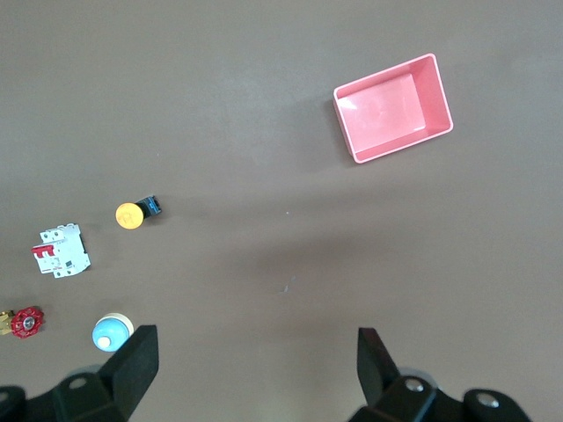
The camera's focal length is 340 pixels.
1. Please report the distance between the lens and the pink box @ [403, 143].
51.2 centimetres
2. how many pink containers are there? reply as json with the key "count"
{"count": 1}
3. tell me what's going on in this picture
a few small objects sit on the left side of a plain grey surface, including a white piece with a red part, a round yellow-topped item, a red wheel-like piece and a light blue round one. an open pink container is at the upper right, and black gripper fingers poke in at the bottom.
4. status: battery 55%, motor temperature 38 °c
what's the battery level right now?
the battery is at 55%.
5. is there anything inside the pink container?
no, it's empty
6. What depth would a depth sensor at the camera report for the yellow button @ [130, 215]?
48.9 centimetres
